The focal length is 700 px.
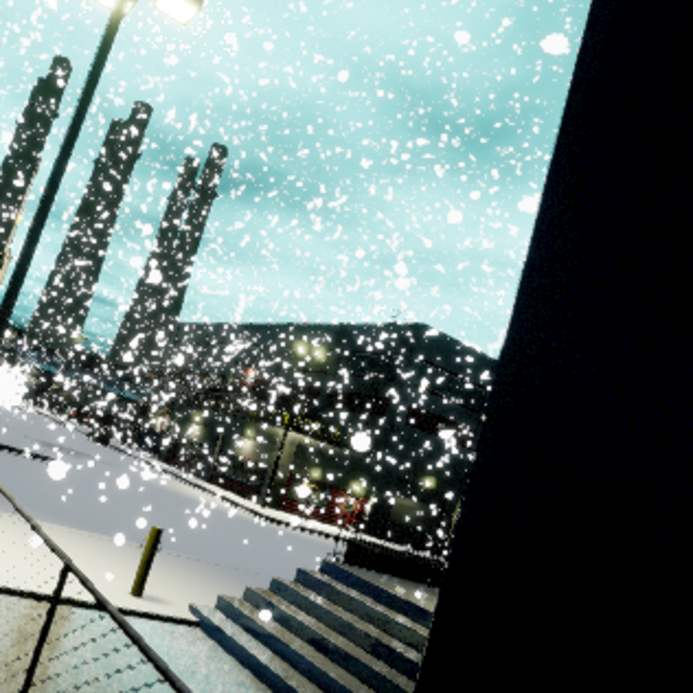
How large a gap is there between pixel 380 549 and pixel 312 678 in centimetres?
484

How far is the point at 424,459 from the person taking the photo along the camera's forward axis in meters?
50.9

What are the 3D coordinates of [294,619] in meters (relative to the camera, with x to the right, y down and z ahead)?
(-0.89, 4.36, 11.30)

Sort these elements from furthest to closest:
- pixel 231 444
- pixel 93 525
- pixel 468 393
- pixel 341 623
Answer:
pixel 468 393, pixel 231 444, pixel 93 525, pixel 341 623

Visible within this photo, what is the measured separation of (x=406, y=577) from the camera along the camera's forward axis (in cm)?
1494

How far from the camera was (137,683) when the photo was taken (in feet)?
26.7

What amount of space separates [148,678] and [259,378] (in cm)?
5590

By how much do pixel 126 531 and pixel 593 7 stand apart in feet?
63.0

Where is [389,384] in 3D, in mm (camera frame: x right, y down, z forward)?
(2664, 2729, 50698)

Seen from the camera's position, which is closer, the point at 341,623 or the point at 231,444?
the point at 341,623

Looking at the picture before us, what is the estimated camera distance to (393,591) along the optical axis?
12315 millimetres

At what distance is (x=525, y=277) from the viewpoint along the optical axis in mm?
2030

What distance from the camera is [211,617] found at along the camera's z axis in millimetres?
11440

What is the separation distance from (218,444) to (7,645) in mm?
42164

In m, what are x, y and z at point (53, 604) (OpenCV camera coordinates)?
(-1.64, 1.45, 3.74)

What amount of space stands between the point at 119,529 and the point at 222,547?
4.32 metres

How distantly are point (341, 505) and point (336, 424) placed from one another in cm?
830

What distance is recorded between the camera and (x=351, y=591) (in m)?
12.5

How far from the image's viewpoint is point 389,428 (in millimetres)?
48880

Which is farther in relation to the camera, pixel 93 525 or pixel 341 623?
pixel 93 525

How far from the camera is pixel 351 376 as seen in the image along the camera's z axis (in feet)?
178

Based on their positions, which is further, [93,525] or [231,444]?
[231,444]

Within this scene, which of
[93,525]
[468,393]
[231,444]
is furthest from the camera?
[468,393]
